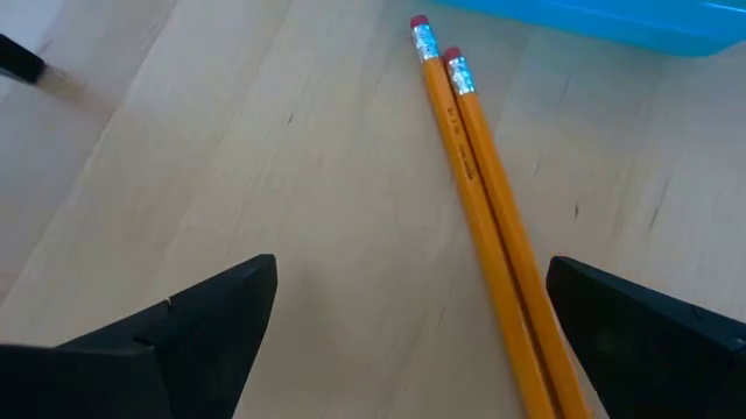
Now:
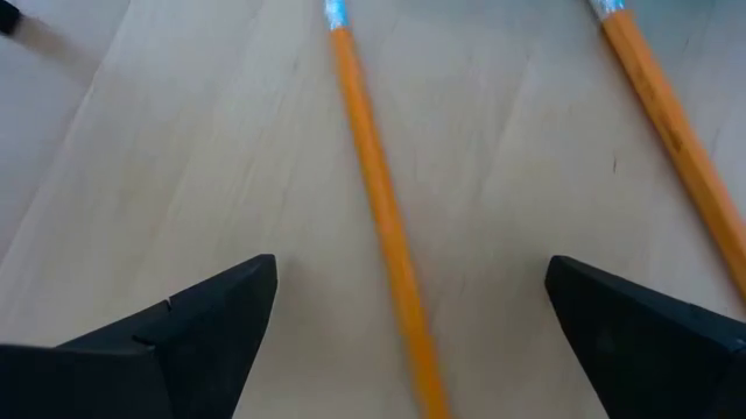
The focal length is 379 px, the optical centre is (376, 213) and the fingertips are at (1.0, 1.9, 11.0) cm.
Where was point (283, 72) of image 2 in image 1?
[279, 124]
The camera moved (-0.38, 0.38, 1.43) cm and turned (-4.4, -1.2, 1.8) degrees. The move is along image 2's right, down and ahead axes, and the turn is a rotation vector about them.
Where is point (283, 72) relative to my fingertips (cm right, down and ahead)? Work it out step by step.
In image 1: (279, 124)
Lens distortion: small
With the camera's turn undone = (279, 124) rotated by (4.4, 1.2, -1.8) degrees = (282, 96)
Parallax in y = 96 - 72 = 24 px
Pixels from centre = 96 - 213 = -117 px
Depth = (focal length * move down - pixels from centre * move ahead) / parallax = (379 * 0.38 - (-117) * 1.43) / 24 = (144.02 - (-167.31)) / 24 = 311.33 / 24 = 13.0 cm
Right of the camera = (x - centre x) * depth / focal length = (283 - 376) * 13.0 / 379 = -3.2 cm
Down from the camera = (y - centre y) * depth / focal length = (72 - 213) * 13.0 / 379 = -4.8 cm
Offset = (right, down, depth) - fingertips = (-3.2, -4.8, 13.0) - (1.0, 1.9, 11.0) = (-4.2, -6.7, 2.0) cm
Is that point where the fingertips would close? no
